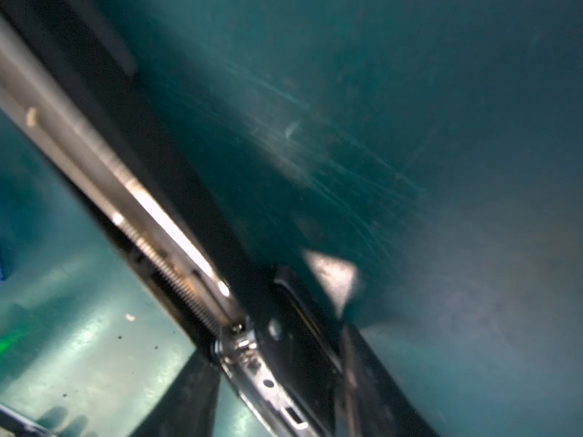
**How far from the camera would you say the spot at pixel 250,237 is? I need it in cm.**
9.0 cm

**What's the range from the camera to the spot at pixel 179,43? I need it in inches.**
2.5 in

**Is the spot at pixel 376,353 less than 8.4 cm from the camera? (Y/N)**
N

